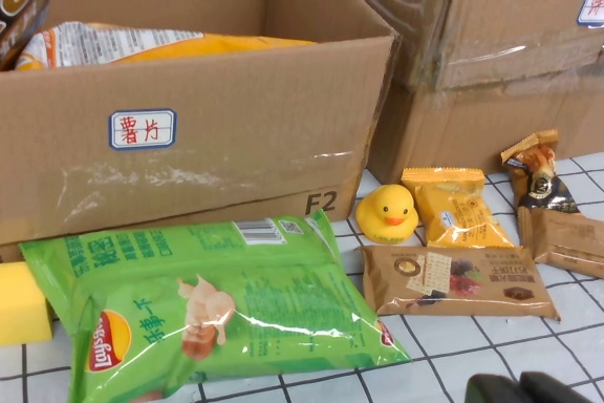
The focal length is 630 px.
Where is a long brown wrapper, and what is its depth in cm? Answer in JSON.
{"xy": [408, 280], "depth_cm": 44.1}
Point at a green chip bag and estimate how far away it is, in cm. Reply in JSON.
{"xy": [166, 309], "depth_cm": 33.7}
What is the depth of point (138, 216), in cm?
41.1
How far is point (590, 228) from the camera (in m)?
0.50
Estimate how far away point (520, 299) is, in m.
0.44
